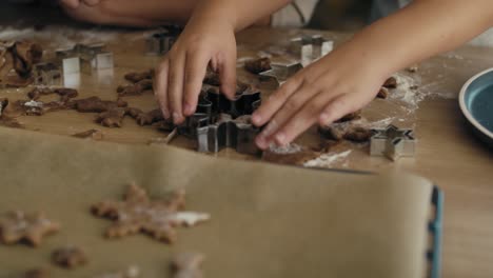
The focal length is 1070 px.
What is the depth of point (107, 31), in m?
1.280
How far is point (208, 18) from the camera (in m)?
1.044
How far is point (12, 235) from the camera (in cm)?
78.8
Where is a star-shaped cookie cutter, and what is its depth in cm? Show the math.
Pixel: (223, 122)
Edge pixels: (180, 133), (259, 104)
Size in pixels = √((259 − 180)² + (133 − 104)²) = 84 px
Actual size ≈ 7.5 cm
Depth = focal length × actual size / size in pixels = 1070 × 7.5 / 84 = 95.5 cm
